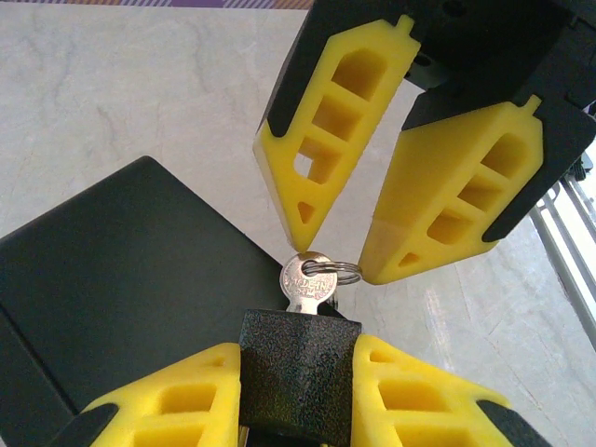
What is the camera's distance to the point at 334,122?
0.316 feet

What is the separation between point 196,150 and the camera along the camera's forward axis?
1.287ft

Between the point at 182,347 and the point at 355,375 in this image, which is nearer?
the point at 355,375

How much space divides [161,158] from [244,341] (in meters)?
0.334

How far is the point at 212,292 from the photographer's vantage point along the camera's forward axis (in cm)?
11.8

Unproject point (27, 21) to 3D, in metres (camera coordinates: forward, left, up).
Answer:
(0.520, 0.381, 0.291)

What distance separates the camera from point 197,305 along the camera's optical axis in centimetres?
11.5

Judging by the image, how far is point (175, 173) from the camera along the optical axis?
0.373m

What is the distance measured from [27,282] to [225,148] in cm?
29.8

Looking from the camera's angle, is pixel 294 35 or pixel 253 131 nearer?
pixel 253 131

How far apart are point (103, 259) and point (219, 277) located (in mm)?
40

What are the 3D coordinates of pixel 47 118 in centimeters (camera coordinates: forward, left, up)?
(41.0, 27.7, 12.0)

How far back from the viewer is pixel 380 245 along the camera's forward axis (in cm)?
11.6

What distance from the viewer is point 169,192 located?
0.139 meters

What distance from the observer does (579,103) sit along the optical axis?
8.8 centimetres

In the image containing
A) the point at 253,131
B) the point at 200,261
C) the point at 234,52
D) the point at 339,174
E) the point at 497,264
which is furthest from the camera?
the point at 234,52

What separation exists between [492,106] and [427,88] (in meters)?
0.049

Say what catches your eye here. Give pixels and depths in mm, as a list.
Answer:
- silvery key (305,279): 102 mm
- black box (121,270): 120 mm
- small black padlock (298,382): 81 mm
